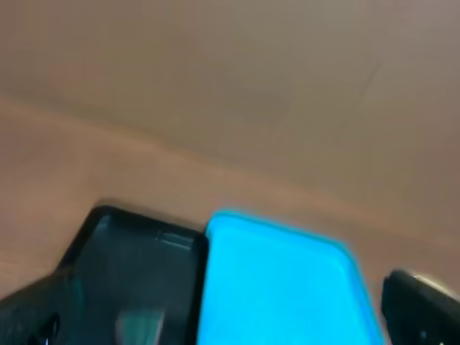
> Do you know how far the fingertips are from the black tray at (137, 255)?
My estimate: 407 millimeters.
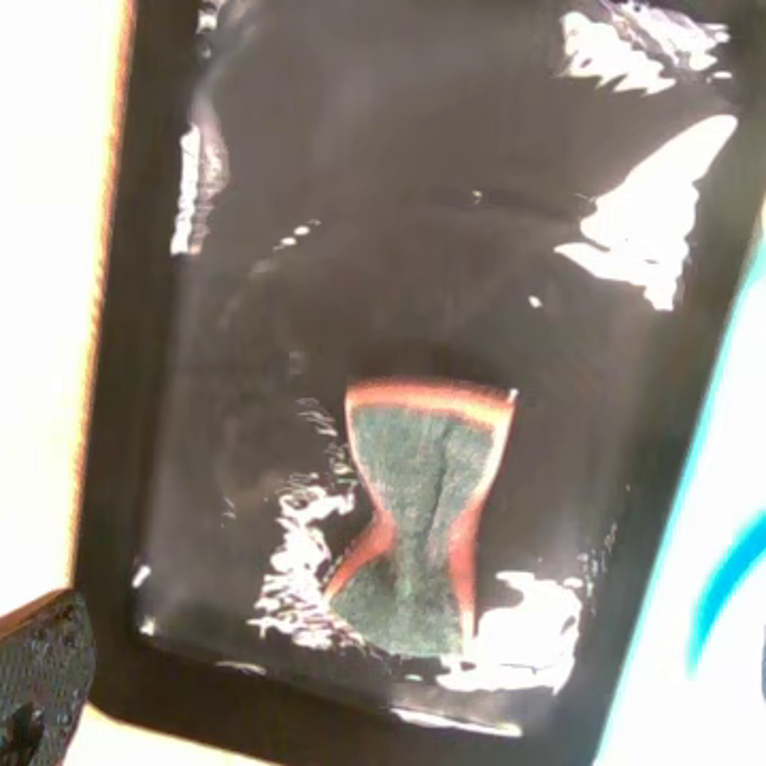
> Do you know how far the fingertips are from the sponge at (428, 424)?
My estimate: 132 millimeters.
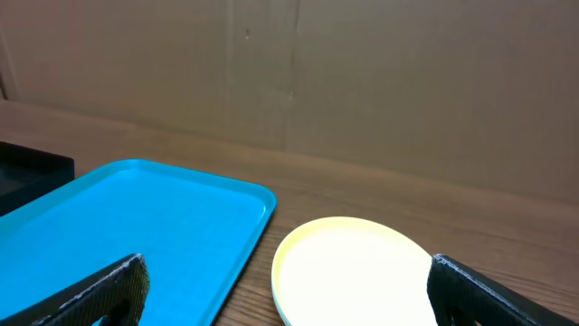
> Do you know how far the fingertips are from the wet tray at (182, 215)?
My estimate: 351 millimeters.
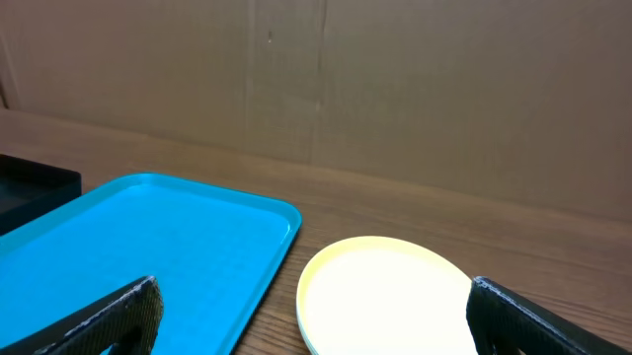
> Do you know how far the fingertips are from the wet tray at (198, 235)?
My estimate: 351 millimeters.
